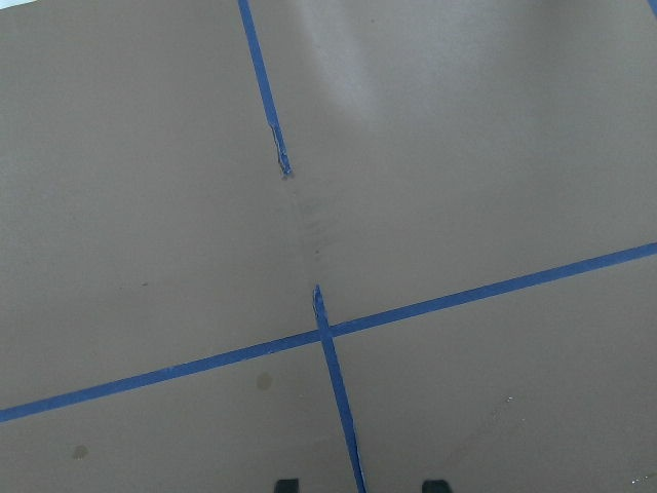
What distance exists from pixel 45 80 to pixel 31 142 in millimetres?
66

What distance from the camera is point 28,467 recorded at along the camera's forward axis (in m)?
0.40

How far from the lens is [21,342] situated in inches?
16.42

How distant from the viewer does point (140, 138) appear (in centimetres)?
45.6

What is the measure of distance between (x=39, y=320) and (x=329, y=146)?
30.3 cm

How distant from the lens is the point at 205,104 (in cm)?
46.2

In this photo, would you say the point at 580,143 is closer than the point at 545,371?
No

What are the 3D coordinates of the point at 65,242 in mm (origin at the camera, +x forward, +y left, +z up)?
(436, 241, 6)

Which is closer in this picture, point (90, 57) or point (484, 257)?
point (484, 257)

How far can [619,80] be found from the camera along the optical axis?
45.6cm

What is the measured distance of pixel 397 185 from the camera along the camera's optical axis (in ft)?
1.44

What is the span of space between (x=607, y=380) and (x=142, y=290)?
15.96 inches

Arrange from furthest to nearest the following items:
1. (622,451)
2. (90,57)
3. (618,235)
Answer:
(90,57)
(618,235)
(622,451)

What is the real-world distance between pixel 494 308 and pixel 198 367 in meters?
0.26

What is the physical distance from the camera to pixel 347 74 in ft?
1.53

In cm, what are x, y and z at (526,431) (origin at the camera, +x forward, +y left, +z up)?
(39.0, -16.1, -14.9)

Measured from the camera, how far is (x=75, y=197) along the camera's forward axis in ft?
1.46

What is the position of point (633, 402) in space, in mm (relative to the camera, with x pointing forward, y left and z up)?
(392, -252, -126)

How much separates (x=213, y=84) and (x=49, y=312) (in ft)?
0.85

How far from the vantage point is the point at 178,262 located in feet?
1.41

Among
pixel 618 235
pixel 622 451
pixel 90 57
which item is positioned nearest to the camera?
pixel 622 451

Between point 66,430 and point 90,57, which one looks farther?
point 90,57

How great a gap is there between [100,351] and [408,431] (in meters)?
0.27
